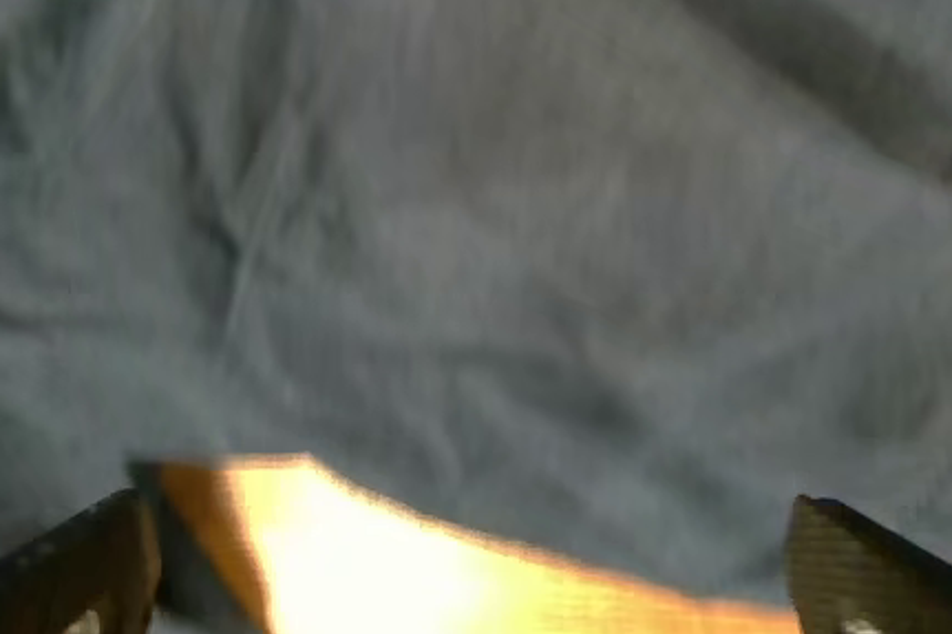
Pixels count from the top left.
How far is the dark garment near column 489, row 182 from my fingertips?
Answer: ~0.074 m.
